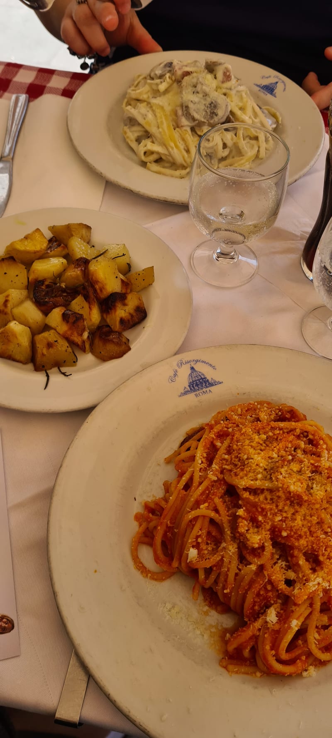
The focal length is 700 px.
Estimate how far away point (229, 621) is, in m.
0.46
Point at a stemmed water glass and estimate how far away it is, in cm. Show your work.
Location: (235, 198)
Edges: (218, 286), (249, 123)
Apparent span = √((249 - 218)² + (286 - 123)²) = 166 px
True span ≈ 14.6 cm
Distance = focal length × true span / apparent span = 700 × 14.6 / 166 = 61.6 cm
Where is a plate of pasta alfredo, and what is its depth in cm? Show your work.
Location: (181, 115)
Edges: (68, 126), (318, 111)
Apparent span = √((318 - 68)² + (126 - 111)²) = 250 px
True span ≈ 26.2 cm
Distance = focal length × true span / apparent span = 700 × 26.2 / 250 = 73.4 cm
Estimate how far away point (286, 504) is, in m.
0.46
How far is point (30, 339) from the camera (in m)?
0.55
